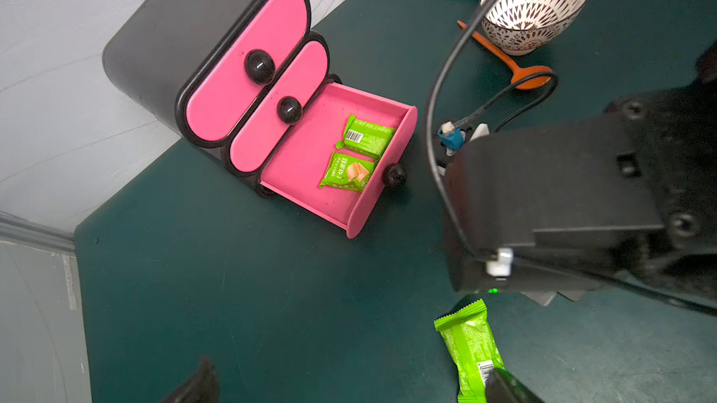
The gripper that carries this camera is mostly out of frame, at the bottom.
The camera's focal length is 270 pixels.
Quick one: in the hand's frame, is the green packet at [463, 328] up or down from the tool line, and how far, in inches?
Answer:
4.1 in down
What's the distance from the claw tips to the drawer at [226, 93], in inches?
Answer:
About 11.0 in
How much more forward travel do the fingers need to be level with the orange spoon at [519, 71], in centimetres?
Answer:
About 32.6 cm
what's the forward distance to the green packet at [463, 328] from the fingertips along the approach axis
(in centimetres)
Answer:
About 12.7 cm
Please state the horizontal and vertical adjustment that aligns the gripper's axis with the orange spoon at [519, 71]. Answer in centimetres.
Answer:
20.9 cm to the right, 10.2 cm up
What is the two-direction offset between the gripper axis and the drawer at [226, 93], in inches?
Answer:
5.0 in to the left, 3.2 in up
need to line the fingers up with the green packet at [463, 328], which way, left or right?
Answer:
Right
